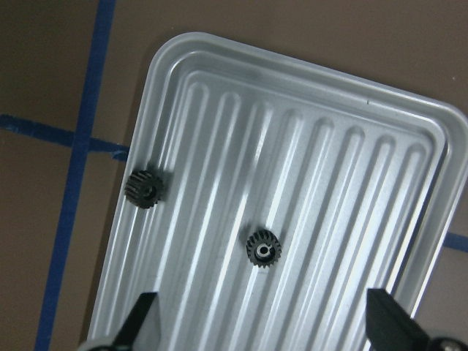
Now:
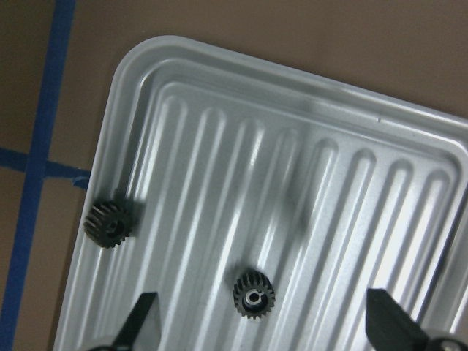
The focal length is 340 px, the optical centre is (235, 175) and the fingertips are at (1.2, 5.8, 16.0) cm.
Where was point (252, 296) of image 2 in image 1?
[262, 249]
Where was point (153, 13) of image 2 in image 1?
[180, 12]
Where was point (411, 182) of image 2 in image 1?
[394, 154]
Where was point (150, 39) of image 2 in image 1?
[179, 35]
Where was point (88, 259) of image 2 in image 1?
[126, 220]
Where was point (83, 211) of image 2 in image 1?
[123, 178]
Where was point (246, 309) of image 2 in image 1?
[257, 260]
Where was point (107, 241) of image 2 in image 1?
[143, 203]
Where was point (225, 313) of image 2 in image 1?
[239, 265]
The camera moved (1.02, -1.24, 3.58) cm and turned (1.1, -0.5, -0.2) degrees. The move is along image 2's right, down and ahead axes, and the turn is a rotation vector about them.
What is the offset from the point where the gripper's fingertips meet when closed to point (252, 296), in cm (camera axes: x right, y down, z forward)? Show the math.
Match in image 1: (262, 249)
Lens distortion: small
Corrected for the turn = (262, 249) rotated by (-1.1, 0.5, 0.2) degrees = (265, 256)
Disparity in y = 256 − 296 = -40 px
Pixels from centre = 256 − 175 = 81 px
Depth = (focal length × move down − pixels from centre × move ahead) / disparity = (340 × (-1.24) − 81 × 3.58) / (-40) = (-421.6 − 289.98) / (-40) = -711.58 / (-40) = 17.8 cm
Right of the camera = (x − centre x) × depth / focal length = (252 − 235) × 17.8 / 340 = 0.9 cm
Down from the camera = (y − centre y) × depth / focal length = (296 − 175) × 17.8 / 340 = 6.3 cm
Offset = (right, down, depth) − fingertips = (0.9, 6.3, 17.8) − (1.2, 5.8, 16.0) = (-0.3, 0.5, 1.8) cm
Between the fingers? no
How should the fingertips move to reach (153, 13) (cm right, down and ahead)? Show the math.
Match in image 1: (180, 12)
Lens distortion: small
Corrected for the turn = (180, 12) rotated by (-1.1, 0.5, 0.2) degrees = (184, 20)
Disparity in x = 184 − 153 = 31 px
Pixels from centre = 184 − 235 = -51 px
Depth = (focal length × move right − pixels from centre × move ahead) / disparity = (340 × 1.02 − (-51) × 3.58) / 31 = (346.8 − (-182.58)) / 31 = 529.38 / 31 = 17.1 cm
Right of the camera = (x − centre x) × depth / focal length = (153 − 235) × 17.1 / 340 = -4.1 cm
Down from the camera = (y − centre y) × depth / focal length = (13 − 175) × 17.1 / 340 = -8.1 cm
Offset = (right, down, depth) − fingertips = (-4.1, -8.1, 17.1) − (1.2, 5.8, 16.0) = (-5.3, -13.9, 1.1) cm
Between the fingers? no
